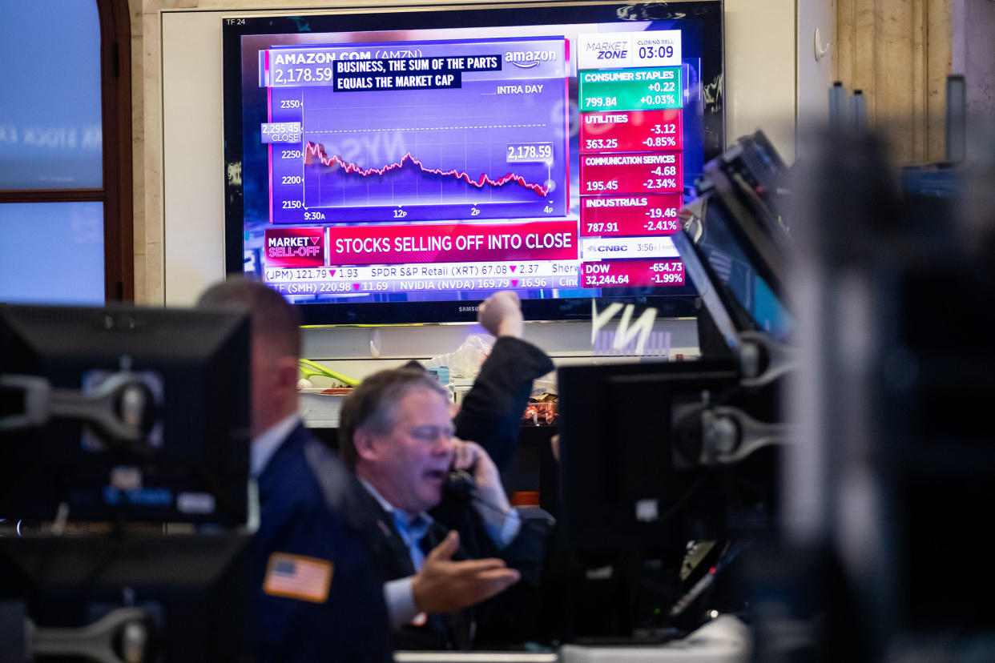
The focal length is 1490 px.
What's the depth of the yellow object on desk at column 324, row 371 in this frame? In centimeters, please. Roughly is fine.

Around 350 cm

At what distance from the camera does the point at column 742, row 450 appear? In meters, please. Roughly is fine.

Around 2.04 m

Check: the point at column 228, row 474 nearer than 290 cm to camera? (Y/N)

Y

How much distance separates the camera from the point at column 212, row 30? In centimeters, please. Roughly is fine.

Around 364 cm

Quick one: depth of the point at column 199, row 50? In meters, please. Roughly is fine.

Around 3.65 m

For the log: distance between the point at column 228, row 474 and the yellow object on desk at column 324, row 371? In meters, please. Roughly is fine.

Around 1.59 m

